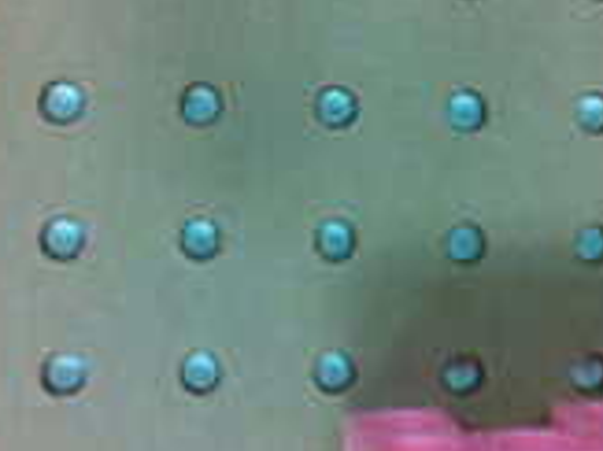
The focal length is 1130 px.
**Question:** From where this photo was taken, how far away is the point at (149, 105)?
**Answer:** 212 millimeters

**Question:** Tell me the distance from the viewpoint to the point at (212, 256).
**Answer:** 214 millimeters

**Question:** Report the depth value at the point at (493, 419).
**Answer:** 217 millimeters

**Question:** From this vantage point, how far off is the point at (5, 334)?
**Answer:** 214 millimeters

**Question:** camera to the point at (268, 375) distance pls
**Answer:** 216 millimeters

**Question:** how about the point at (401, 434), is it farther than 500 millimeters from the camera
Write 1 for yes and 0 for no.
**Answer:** 0

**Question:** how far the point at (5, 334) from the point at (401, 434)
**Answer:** 76 millimeters

